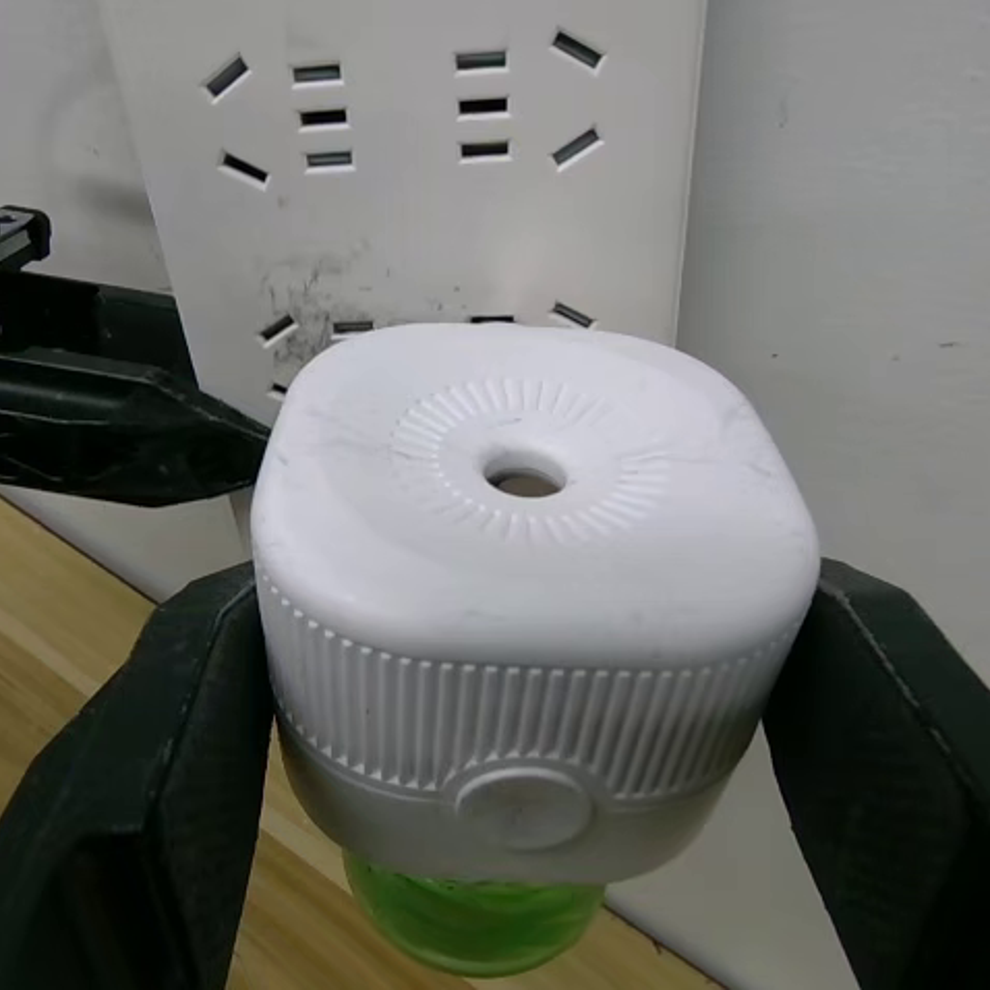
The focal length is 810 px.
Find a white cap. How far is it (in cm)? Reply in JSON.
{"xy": [525, 680], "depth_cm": 6.9}
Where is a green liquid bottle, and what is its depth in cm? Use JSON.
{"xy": [469, 928], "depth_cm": 10.9}
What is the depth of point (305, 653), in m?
0.074
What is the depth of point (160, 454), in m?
0.143
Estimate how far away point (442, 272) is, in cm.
13.0
